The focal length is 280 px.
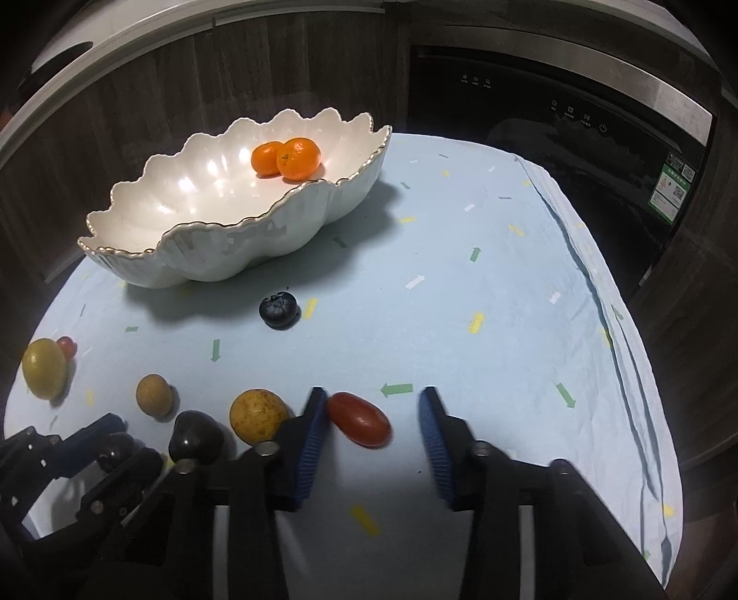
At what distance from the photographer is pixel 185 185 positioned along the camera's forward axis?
25.4cm

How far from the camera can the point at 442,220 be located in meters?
0.22

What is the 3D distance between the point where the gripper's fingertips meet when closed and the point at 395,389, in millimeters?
10

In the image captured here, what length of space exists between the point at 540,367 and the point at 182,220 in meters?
0.33

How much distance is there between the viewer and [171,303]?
0.17 metres

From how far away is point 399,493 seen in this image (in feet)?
0.33

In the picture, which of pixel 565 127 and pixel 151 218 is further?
pixel 565 127

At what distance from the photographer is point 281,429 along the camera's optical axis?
9.0cm

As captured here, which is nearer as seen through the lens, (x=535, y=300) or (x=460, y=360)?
(x=460, y=360)

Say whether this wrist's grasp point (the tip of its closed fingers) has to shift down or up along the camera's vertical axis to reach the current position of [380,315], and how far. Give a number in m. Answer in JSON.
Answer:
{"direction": "up", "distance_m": 0.038}

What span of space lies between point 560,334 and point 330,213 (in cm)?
15.9

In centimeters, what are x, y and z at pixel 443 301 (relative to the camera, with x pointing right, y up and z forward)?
(4.2, 1.0, 16.4)

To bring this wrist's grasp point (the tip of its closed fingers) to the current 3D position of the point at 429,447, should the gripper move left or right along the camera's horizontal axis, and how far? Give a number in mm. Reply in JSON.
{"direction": "right", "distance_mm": 21}

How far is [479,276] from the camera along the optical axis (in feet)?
0.58

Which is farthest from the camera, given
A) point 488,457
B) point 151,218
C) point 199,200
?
point 199,200

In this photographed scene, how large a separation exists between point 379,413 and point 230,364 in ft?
0.28

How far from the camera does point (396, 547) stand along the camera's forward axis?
0.279 feet

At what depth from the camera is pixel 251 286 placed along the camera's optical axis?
0.580 feet

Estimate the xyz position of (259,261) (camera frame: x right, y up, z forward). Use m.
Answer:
(-0.075, 0.037, 0.175)

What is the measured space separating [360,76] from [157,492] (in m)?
0.71

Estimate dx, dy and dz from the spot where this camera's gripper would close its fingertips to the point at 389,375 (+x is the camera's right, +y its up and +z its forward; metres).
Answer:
(0.007, 0.008, 0.007)

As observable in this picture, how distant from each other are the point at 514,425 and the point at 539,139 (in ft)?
1.43

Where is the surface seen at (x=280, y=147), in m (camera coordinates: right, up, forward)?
(-0.094, 0.172, 0.241)

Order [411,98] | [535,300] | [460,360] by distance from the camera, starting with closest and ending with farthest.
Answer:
[460,360]
[535,300]
[411,98]

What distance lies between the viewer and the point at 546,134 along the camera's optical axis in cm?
30.5

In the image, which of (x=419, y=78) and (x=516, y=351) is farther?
(x=419, y=78)

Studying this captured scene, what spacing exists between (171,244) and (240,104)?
510 millimetres
